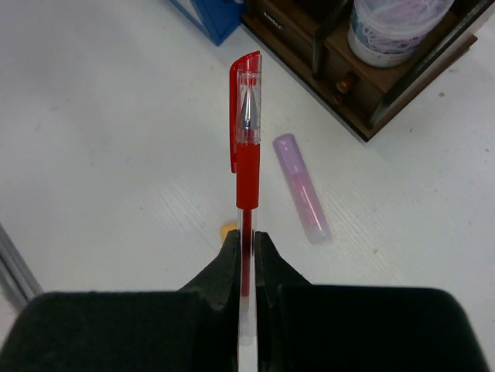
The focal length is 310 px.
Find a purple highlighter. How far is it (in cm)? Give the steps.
Position in the image: (302, 187)
Edge pixels: (282, 135), (321, 241)
Size in pixels = sqrt((321 - 282)**2 + (241 - 135)**2) = 113 px
Real size ~ 11.8 cm
Distance from the camera = focal length * real size / size in pixels = 310 * 11.8 / 113 = 32.4 cm
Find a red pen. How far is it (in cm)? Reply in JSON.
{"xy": [244, 119], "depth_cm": 12.4}
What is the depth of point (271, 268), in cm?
9.5
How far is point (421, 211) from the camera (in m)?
0.302
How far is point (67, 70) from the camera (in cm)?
39.1
